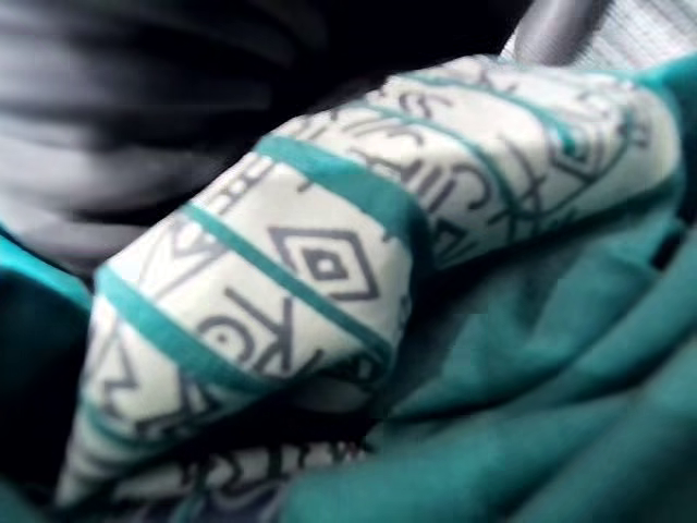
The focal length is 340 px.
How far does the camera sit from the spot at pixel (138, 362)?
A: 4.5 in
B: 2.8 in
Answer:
B
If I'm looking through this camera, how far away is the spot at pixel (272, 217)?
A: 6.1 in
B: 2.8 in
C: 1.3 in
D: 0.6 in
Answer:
B
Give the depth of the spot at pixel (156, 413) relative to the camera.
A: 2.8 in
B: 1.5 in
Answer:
A
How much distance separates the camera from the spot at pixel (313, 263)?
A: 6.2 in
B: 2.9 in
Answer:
B
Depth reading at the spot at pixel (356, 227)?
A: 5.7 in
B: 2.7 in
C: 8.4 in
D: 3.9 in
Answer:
B
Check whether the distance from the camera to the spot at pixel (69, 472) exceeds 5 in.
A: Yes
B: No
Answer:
B
